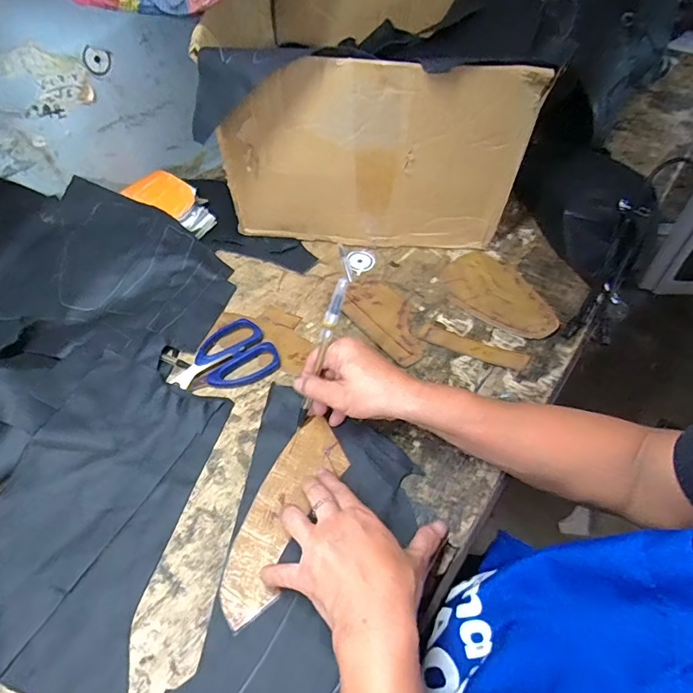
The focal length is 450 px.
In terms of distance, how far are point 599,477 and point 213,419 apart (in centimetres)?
34.5

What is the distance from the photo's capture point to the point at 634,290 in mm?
1523

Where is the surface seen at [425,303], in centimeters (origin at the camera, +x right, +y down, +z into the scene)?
(9.7, -5.3, 55.1)

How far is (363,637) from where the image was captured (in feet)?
0.859

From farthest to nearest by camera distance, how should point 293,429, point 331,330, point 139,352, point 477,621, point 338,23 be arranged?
point 338,23, point 139,352, point 293,429, point 331,330, point 477,621

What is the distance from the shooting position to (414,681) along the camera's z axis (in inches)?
9.83

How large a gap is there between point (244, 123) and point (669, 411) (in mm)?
1435

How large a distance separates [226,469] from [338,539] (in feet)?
0.481

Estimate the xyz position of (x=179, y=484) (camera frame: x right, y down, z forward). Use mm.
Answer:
(-151, 125, 406)

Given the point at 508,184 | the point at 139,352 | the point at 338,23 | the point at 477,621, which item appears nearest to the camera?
the point at 477,621

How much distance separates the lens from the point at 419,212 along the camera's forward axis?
1.852 ft

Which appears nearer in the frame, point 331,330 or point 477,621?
point 477,621

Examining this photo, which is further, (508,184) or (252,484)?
(508,184)

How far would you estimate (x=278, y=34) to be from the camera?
715 mm

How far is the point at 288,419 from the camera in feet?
1.458

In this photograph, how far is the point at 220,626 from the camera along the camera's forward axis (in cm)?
33.8

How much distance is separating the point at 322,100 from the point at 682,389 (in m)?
1.433

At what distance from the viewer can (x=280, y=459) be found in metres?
0.419

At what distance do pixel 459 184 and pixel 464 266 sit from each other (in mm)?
105

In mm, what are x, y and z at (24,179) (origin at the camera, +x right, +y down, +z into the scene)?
(-394, -204, 549)

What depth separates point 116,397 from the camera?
17.62 inches

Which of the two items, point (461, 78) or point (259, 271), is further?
point (259, 271)

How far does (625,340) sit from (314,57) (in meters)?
1.431
